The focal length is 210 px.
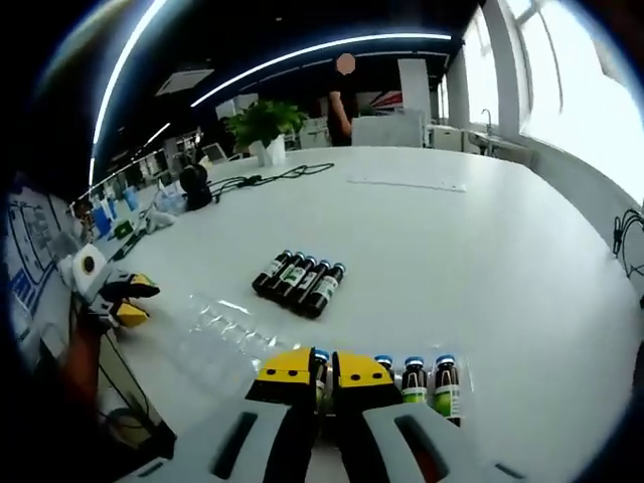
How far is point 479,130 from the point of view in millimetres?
2386

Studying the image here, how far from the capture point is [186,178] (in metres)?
0.50

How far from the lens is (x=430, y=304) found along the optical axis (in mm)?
191

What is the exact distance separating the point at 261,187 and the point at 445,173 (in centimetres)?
55.4

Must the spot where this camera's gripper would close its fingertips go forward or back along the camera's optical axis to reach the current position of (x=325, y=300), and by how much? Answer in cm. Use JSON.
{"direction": "forward", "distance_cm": 7.3}

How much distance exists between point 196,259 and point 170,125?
702.3 centimetres

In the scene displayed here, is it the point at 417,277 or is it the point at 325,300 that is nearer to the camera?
the point at 325,300

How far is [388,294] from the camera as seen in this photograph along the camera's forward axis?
211mm

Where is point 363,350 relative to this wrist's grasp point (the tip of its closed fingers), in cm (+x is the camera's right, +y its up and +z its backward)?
(1.6, -3.4, -3.5)

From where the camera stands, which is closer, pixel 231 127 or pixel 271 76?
pixel 231 127

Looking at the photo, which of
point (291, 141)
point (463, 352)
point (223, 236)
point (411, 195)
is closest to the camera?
point (463, 352)

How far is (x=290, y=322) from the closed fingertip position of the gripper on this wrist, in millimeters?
89

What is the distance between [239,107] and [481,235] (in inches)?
248.66

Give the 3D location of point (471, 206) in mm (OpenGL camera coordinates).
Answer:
(278, 78, -352)

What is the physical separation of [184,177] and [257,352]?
58.3 cm

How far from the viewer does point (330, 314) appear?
20.1 centimetres

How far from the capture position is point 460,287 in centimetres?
20.1

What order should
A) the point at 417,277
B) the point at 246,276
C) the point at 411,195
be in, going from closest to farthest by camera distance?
the point at 417,277
the point at 246,276
the point at 411,195

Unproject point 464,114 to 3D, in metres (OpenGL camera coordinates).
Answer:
(2.651, 2.638, -3.011)

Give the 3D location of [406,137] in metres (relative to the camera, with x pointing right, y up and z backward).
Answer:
(0.457, 0.669, -1.127)

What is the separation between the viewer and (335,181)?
1.781ft

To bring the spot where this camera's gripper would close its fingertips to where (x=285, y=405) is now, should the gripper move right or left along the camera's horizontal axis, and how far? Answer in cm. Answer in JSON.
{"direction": "left", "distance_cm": 2.8}

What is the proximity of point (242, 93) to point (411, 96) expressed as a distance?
180.46 inches

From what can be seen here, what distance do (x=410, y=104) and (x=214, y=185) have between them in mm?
5374

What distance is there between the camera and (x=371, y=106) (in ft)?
15.82

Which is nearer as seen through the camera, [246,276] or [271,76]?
[246,276]

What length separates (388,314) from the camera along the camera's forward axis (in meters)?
0.19
